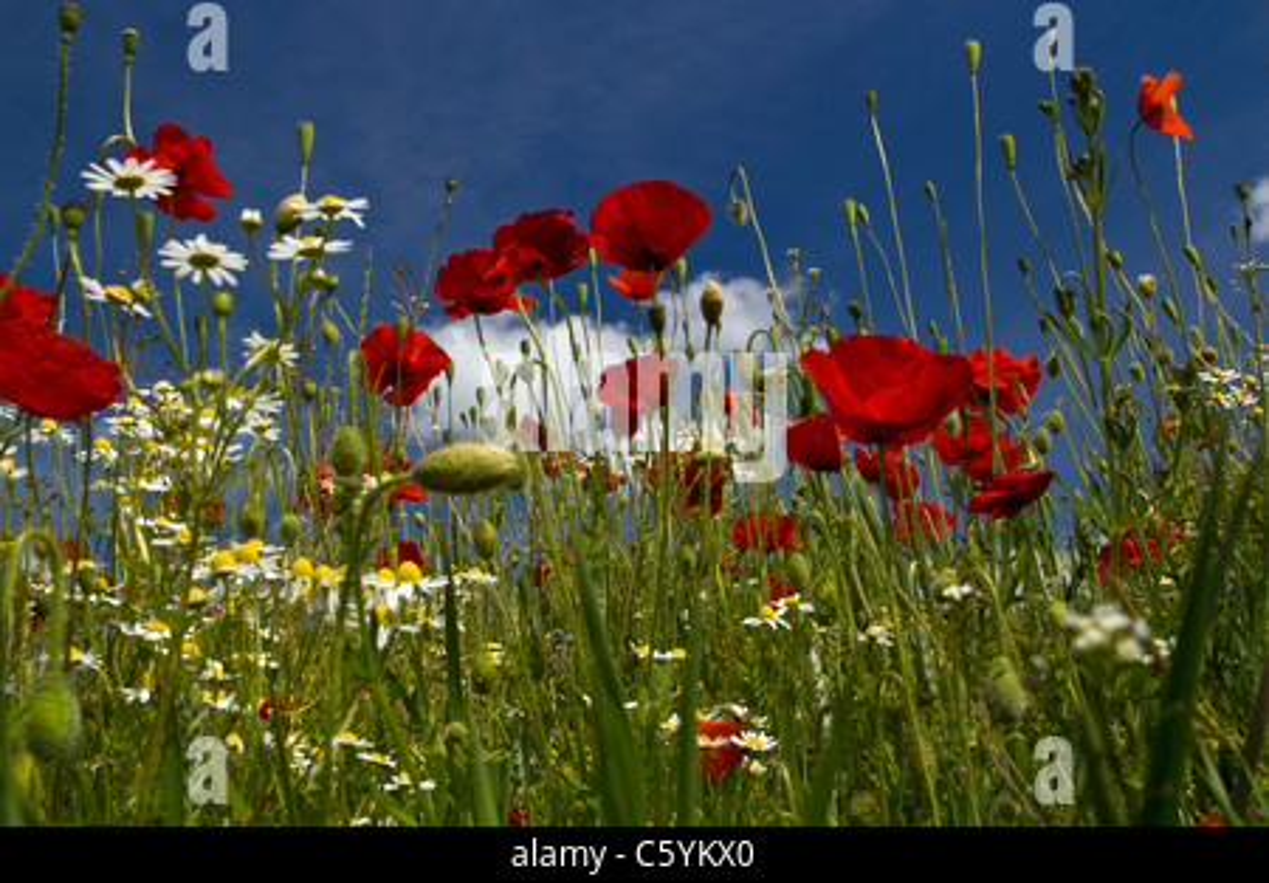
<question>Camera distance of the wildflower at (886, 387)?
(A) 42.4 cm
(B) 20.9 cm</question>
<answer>(A)</answer>
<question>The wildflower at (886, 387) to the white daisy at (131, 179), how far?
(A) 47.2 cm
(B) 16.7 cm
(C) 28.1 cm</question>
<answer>(C)</answer>
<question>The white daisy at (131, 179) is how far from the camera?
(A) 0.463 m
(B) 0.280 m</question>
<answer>(A)</answer>
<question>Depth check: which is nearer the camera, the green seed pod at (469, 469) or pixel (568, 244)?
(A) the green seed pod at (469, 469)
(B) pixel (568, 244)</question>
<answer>(A)</answer>
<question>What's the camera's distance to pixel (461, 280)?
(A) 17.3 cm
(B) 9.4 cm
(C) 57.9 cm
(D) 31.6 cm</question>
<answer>(C)</answer>
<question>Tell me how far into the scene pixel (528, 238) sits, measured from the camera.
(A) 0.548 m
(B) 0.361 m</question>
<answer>(A)</answer>
